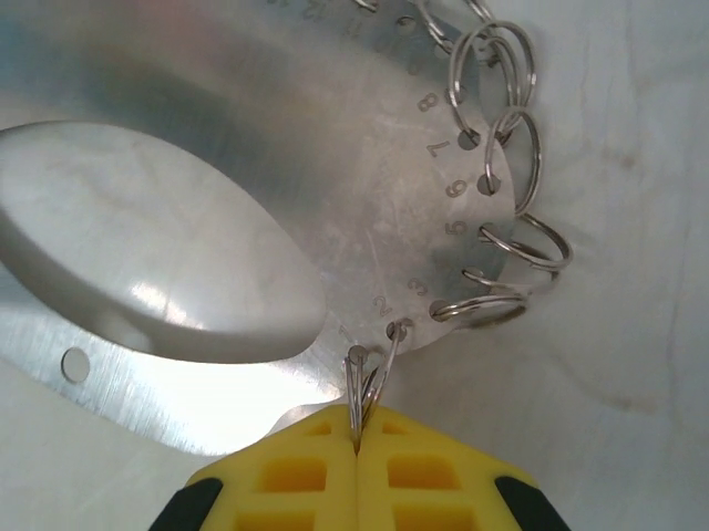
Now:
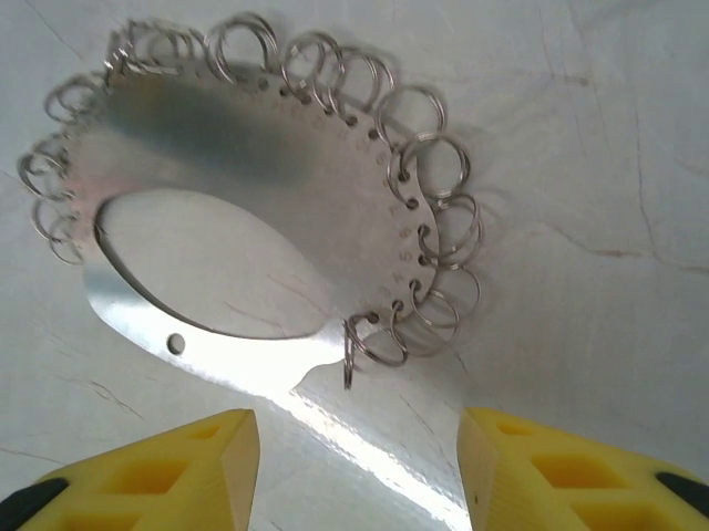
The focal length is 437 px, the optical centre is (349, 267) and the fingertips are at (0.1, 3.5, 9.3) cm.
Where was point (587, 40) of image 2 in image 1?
[644, 103]
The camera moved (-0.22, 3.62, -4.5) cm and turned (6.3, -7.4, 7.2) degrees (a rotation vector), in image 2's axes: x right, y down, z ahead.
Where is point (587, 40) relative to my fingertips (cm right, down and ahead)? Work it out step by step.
Same point in image 1: (644, 103)
Lens distortion: small
With the camera's turn undone = (644, 103) rotated by (-6.3, 7.4, -7.2) degrees = (697, 102)
Parallax in x = 697 - 587 = 110 px
Pixels from centre = 697 - 349 = 348 px
Depth = (focal length · move right - pixels from centre · move ahead) / parallax = (437 · (-0.22) - 348 · (-4.5)) / 110 = (-96.14 - (-1566)) / 110 = 1469.86 / 110 = 13.4 cm
Right of the camera ≈ 7.4 cm
Down from the camera ≈ -7.1 cm
Offset = (right, down, depth) - fingertips = (7.4, -7.1, 13.4) - (0.1, 3.5, 9.3) = (7.3, -10.6, 4.1) cm
Would the fingertips close on that exact spot? no
